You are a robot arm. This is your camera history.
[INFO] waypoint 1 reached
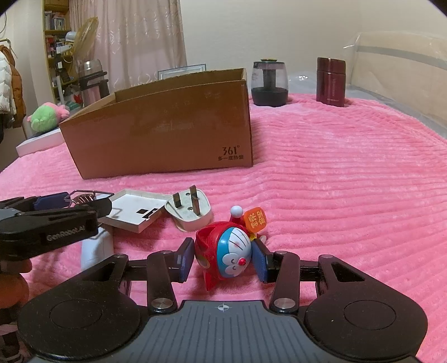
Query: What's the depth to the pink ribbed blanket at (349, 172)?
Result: 27.7 centimeters
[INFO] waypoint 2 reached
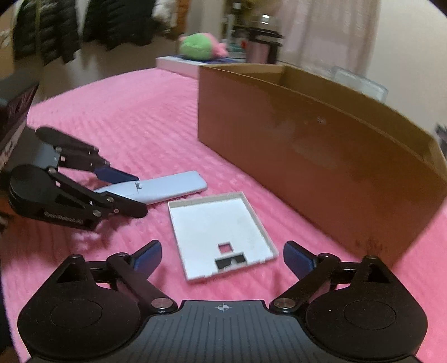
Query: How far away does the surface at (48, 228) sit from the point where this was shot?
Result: 17.1 centimeters
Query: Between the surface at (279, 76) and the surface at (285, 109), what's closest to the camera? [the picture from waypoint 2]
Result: the surface at (285, 109)
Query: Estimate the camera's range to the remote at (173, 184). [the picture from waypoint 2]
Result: 23.5 centimeters
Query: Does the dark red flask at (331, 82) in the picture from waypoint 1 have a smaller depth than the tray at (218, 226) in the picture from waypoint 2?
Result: no
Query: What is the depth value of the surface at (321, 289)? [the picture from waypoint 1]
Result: 7.3 centimeters
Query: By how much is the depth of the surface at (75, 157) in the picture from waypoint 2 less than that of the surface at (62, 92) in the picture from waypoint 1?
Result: 115.3 centimeters
